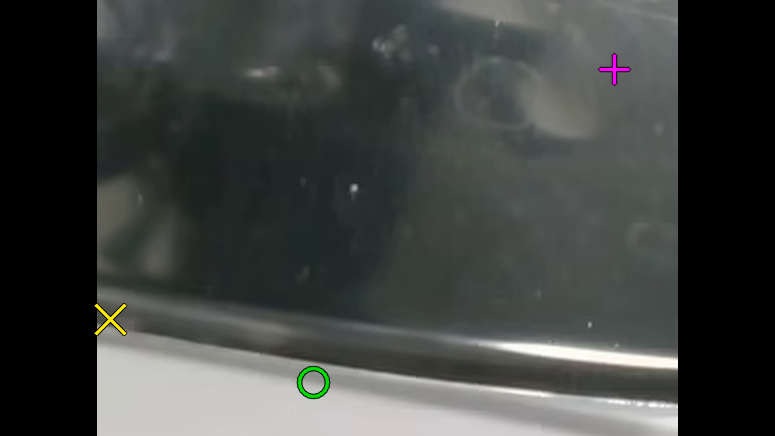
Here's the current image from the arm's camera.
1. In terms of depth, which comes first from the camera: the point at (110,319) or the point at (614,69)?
point at (110,319)
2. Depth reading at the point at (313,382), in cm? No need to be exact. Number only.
16
